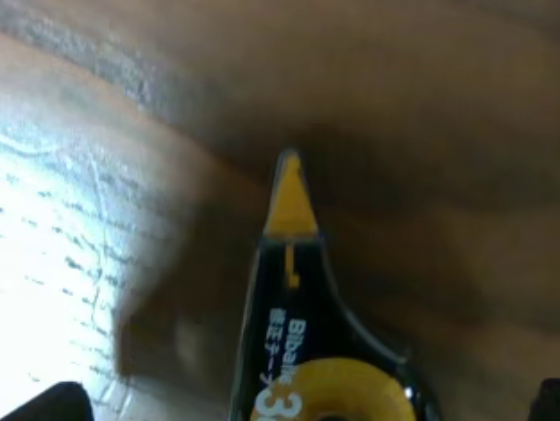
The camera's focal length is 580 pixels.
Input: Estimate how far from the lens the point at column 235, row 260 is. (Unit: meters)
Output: 0.103
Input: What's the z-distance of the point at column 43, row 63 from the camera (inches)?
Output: 3.7
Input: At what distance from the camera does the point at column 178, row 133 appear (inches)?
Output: 3.8
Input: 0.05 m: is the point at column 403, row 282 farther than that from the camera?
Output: yes
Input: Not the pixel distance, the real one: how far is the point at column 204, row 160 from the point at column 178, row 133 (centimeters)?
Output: 0.6
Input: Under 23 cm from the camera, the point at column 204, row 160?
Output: yes
